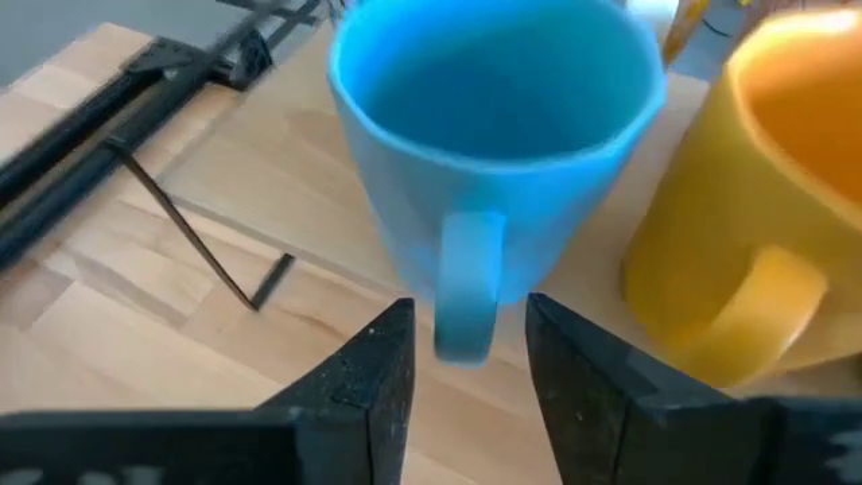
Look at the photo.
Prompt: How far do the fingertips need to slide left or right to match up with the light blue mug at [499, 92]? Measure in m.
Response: 0.013 metres right

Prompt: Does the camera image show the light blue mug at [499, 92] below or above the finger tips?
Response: above

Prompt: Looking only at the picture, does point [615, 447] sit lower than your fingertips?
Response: yes

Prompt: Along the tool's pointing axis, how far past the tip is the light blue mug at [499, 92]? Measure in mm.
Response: roughly 72 millimetres

